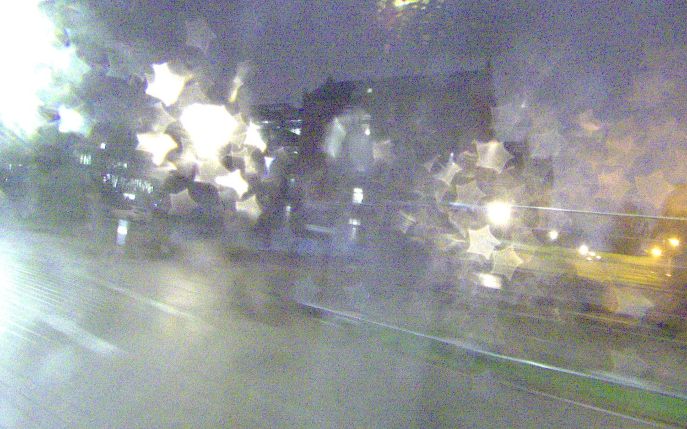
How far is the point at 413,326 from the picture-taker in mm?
7702

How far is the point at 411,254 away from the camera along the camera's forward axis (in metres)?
2.13

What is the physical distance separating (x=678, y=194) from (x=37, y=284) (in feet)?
232

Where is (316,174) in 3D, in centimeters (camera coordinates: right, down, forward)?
(-331, -476, 5659)

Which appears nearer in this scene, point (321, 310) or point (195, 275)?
point (321, 310)

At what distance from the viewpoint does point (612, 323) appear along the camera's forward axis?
10.5 m

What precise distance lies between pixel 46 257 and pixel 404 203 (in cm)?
1349

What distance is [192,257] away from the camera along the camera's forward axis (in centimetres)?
1801

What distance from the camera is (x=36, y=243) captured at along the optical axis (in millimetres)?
16662

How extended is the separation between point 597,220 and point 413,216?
3763 millimetres

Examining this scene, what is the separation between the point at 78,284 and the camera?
8.66 metres

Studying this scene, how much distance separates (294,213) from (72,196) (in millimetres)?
37190

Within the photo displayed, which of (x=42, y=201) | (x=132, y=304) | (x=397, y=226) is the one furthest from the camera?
(x=42, y=201)

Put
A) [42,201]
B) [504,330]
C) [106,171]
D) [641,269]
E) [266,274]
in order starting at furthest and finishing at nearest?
1. [106,171]
2. [42,201]
3. [266,274]
4. [641,269]
5. [504,330]

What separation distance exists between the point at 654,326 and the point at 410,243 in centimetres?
1196

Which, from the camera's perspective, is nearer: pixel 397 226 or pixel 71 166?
pixel 397 226

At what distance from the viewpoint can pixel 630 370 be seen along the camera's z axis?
584cm

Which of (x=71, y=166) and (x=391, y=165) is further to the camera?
(x=71, y=166)

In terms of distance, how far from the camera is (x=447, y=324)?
27.1 ft

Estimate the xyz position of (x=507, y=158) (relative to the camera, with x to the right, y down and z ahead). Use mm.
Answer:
(4822, -1592, 13178)

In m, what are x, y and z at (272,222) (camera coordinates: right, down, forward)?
(-9.20, 1.05, 59.64)

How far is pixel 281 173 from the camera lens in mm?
60172

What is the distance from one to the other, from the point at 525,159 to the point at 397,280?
1215 cm
